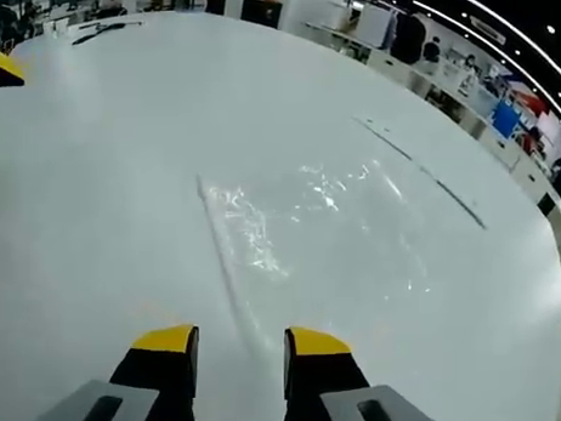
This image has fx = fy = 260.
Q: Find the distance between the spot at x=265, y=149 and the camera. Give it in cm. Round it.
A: Close to 27 cm.
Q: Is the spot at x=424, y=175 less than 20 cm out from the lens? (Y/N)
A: N
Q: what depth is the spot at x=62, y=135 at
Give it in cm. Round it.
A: About 21 cm.
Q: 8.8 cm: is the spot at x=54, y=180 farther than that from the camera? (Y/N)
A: Y
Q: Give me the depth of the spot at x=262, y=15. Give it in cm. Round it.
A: 200 cm from the camera.
